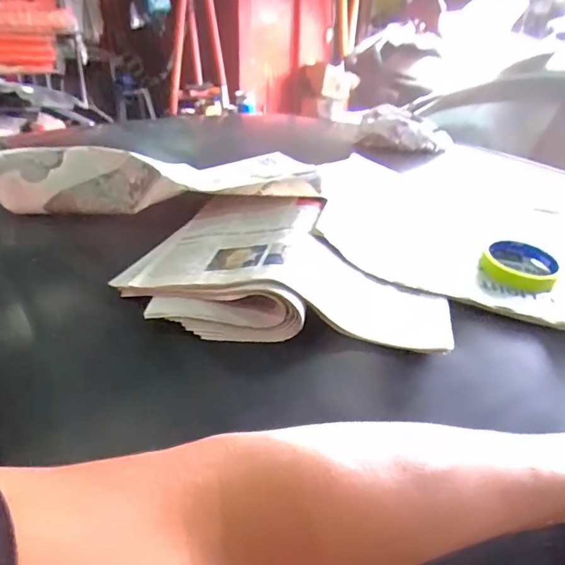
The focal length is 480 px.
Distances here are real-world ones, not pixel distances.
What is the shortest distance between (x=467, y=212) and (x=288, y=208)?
47.9 centimetres

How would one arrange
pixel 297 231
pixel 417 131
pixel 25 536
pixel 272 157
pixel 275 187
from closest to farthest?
1. pixel 25 536
2. pixel 297 231
3. pixel 275 187
4. pixel 272 157
5. pixel 417 131

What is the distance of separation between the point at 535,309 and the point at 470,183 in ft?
1.538

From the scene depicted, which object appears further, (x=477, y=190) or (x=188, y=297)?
(x=477, y=190)

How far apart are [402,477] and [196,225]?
1.306 ft

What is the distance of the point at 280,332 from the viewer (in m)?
0.424

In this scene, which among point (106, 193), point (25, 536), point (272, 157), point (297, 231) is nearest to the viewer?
point (25, 536)

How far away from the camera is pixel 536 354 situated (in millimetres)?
447

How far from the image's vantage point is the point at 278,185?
1.815 ft

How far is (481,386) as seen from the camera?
16.12 inches

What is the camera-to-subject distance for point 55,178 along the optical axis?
0.620m

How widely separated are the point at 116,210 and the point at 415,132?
0.616 metres

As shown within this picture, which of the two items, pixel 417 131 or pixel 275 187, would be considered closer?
pixel 275 187

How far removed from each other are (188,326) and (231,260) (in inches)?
3.13

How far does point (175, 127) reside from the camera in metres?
1.318

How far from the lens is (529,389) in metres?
0.415

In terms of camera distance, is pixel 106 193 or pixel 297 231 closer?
pixel 297 231

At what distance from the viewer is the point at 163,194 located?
0.579m

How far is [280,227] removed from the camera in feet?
1.669

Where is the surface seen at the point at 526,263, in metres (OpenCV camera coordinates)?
(0.288, -0.023, 0.565)

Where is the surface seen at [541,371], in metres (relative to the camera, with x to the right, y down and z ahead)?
(0.234, 0.080, 0.432)

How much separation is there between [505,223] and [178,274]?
651 millimetres

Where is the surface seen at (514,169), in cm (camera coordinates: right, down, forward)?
(44.1, -21.5, 90.9)
